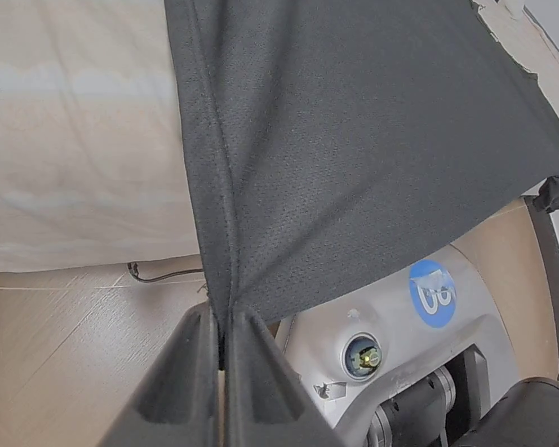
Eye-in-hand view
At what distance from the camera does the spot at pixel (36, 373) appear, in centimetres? 35.8
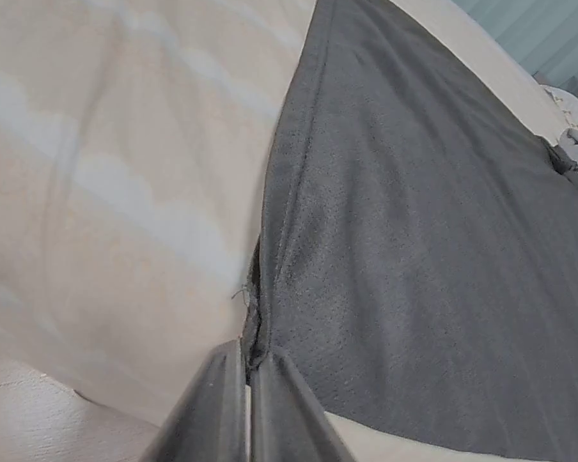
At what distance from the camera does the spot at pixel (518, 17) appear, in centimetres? 129.7
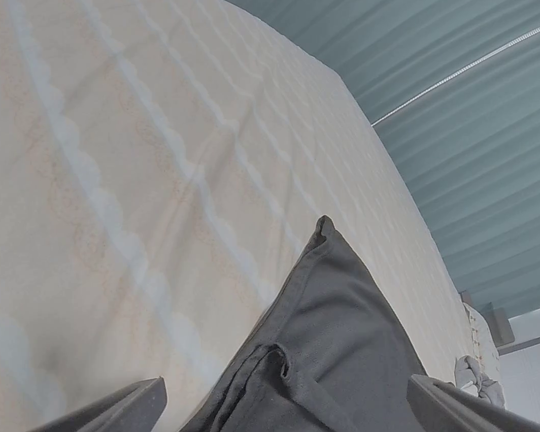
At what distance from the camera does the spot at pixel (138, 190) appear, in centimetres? 15.7
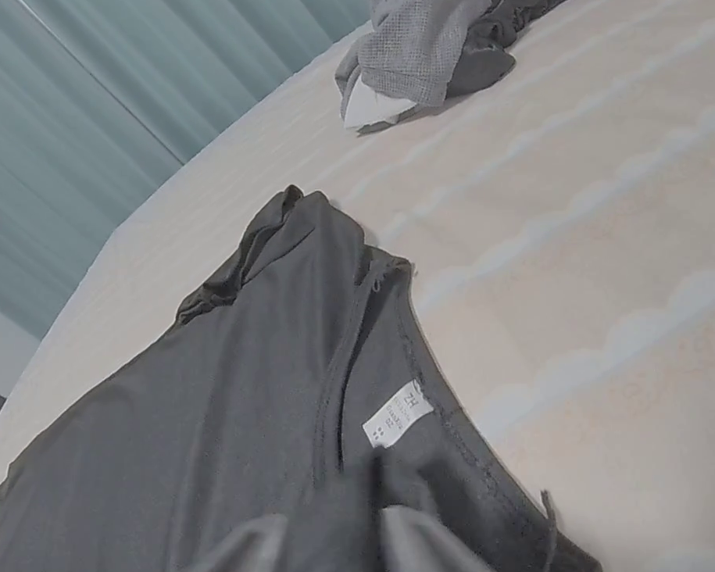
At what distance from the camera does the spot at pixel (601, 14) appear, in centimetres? 30.2
